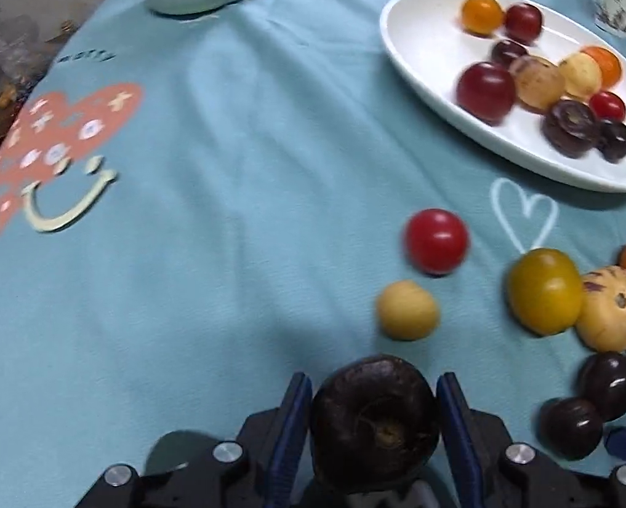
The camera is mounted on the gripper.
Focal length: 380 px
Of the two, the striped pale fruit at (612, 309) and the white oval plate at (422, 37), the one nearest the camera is the striped pale fruit.
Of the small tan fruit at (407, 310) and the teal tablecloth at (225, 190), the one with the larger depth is the teal tablecloth.
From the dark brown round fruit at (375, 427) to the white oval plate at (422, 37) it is 280 mm.
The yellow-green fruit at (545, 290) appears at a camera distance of 141 mm.
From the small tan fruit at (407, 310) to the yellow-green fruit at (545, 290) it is 63 mm.
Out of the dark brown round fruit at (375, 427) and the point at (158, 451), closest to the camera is the dark brown round fruit at (375, 427).
